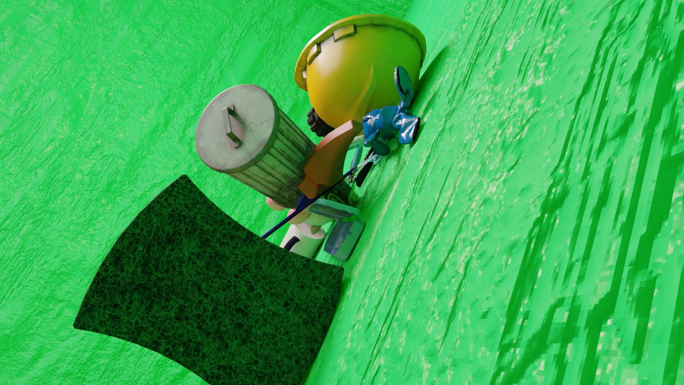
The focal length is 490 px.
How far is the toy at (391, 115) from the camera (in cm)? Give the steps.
Edges: (409, 75), (364, 145)
True span ≈ 11.8 cm
Span in the image = √((409 - 364)² + (145 - 75)²) = 83 px
Depth = focal length · true span / span in the image = 490 · 11.8 / 83 = 69.7 cm
